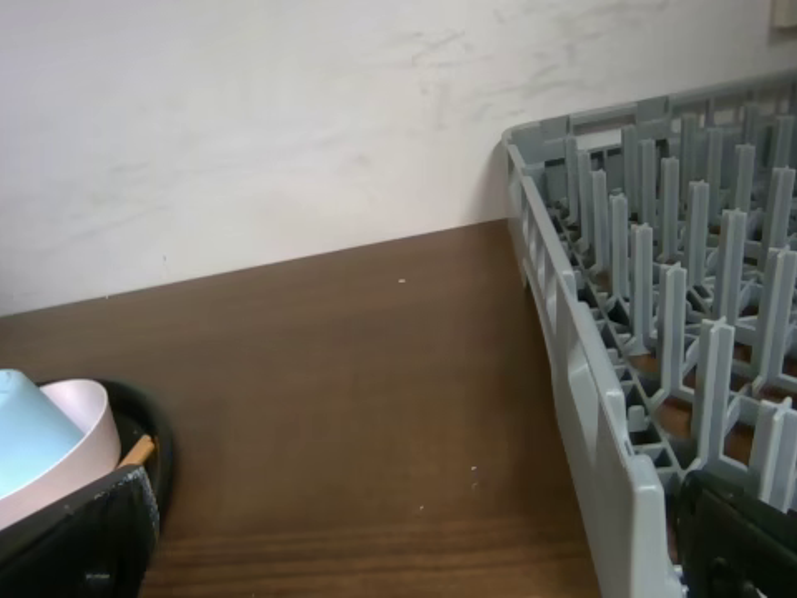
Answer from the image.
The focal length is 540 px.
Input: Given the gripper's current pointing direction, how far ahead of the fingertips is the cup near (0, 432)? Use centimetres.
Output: 19
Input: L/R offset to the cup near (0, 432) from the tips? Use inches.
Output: left: 10
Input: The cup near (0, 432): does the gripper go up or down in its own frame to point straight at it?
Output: down
